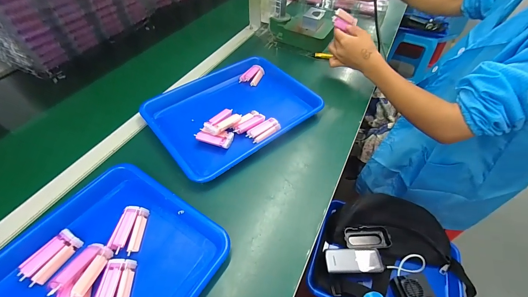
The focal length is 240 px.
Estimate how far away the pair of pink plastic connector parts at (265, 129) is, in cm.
49.7
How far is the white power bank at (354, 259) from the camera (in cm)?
56.8
